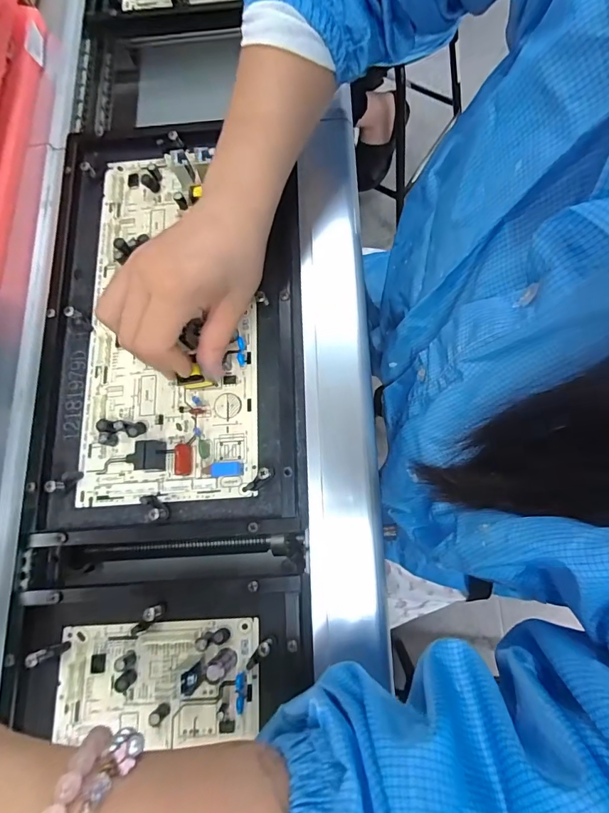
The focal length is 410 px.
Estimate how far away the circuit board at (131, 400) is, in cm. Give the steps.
Opposite edges: (164, 152), (174, 502)
Real size ≈ 26.4 cm
Size in pixels = √((174 - 164)² + (502 - 152)²) = 350 px
Depth = focal length · real size / size in pixels = 410 · 26.4 / 350 = 30.9 cm
